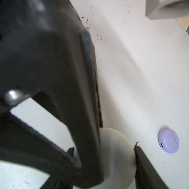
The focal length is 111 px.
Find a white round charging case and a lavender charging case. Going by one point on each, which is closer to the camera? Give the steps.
White round charging case: pixel (119, 154), depth ≈ 7.9 cm
Lavender charging case: pixel (168, 140), depth ≈ 24.3 cm
Compare the depths: 7.9 < 24.3
Closer to the camera: white round charging case
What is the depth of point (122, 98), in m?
0.255
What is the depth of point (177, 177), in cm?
24.4
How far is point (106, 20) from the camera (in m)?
0.319
